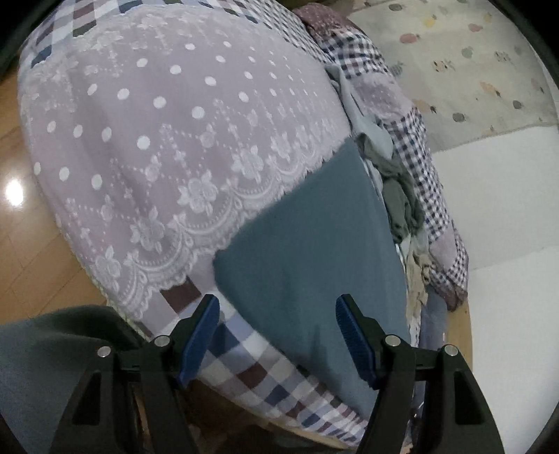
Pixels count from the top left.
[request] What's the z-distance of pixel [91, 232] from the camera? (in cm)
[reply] 9.7 cm
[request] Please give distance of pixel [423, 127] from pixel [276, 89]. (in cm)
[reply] 107.3 cm
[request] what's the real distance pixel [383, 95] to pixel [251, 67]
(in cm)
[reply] 78.0 cm
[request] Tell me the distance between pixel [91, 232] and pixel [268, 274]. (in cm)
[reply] 12.7 cm
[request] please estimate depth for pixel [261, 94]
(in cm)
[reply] 15.1 cm
